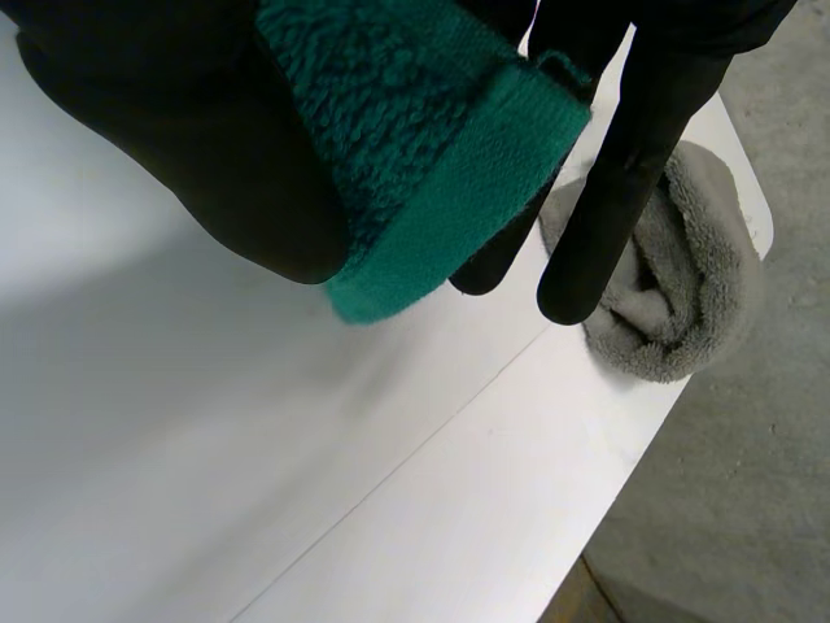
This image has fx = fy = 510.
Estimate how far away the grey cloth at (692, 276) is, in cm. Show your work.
True size ≈ 14.3 cm
Edge pixels: (641, 376), (736, 193)
Size in the image = √((736 - 641)² + (376 - 193)²) = 206 px
Depth = focal length × true size / size in the image = 510 × 14.3 / 206 = 35.4 cm
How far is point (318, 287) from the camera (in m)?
0.251
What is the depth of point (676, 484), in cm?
97.2
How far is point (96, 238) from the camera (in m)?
0.201
